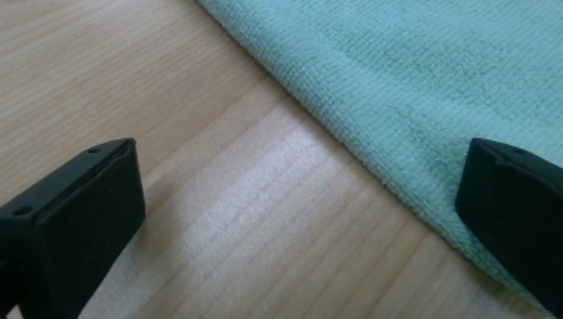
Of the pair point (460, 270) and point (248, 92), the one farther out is point (248, 92).
